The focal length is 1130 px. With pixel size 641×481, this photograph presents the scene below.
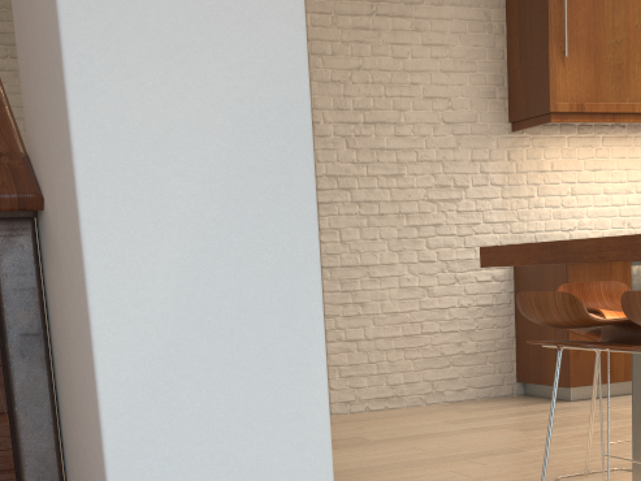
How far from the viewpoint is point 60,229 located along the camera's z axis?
86.9 inches

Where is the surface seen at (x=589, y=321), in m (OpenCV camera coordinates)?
(0.80, 0.24, 3.39)

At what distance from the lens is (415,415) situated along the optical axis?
667 cm

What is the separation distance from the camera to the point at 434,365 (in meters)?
7.14

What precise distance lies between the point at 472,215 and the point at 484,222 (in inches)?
3.8

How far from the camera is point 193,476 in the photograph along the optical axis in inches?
82.3

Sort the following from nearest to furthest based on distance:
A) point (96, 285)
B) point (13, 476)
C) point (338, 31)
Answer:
point (96, 285) → point (13, 476) → point (338, 31)

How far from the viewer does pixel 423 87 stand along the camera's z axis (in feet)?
23.6

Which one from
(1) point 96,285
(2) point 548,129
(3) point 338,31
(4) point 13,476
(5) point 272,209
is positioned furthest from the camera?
(2) point 548,129

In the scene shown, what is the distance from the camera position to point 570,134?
299 inches

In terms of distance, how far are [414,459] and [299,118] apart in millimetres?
3150

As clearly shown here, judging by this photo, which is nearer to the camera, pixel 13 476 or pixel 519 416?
pixel 13 476

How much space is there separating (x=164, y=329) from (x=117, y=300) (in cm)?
10

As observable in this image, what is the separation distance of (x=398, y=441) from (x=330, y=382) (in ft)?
4.07

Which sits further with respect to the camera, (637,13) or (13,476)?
(637,13)

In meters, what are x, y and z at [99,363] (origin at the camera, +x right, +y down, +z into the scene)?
(-0.39, 0.22, 2.04)

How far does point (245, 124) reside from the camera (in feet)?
7.11

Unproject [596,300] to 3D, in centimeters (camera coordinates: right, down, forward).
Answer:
(108, 23, 446)

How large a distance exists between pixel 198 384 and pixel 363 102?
16.6 feet

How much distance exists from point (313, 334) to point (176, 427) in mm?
322

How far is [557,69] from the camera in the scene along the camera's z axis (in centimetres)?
705

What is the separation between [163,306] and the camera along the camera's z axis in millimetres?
2088
